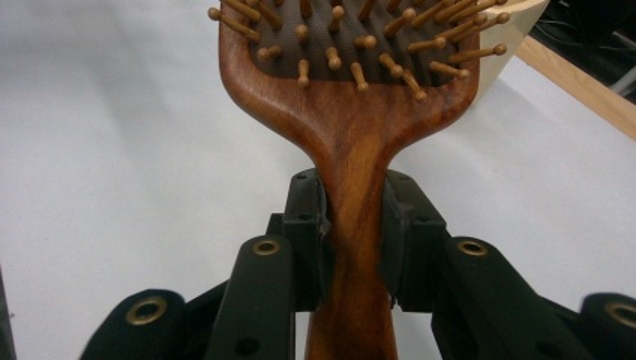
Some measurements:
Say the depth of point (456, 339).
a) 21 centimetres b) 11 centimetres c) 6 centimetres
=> c)
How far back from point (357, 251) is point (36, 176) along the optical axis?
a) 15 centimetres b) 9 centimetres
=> a)
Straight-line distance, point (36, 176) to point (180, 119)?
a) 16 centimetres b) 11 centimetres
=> b)
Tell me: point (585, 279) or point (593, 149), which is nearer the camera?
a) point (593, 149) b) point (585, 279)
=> b)
